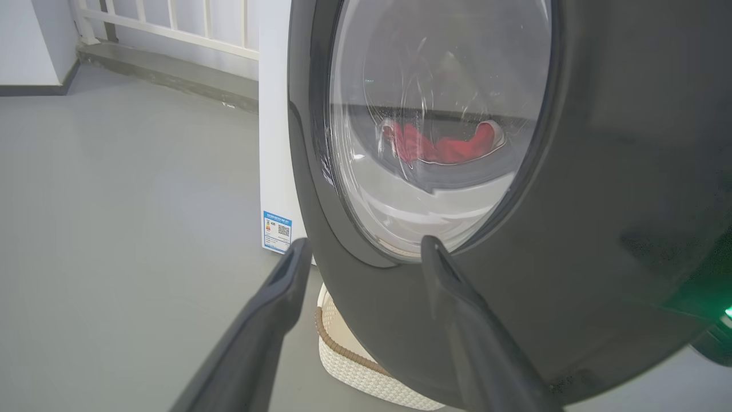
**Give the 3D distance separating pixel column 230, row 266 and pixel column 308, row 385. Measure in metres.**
0.304 metres

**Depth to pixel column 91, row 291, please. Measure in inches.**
19.2 inches

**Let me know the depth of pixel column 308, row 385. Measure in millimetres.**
488 millimetres

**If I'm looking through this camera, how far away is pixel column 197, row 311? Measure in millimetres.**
523 millimetres

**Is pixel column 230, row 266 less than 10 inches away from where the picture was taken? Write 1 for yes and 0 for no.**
0

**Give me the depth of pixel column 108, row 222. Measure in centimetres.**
59.7 centimetres

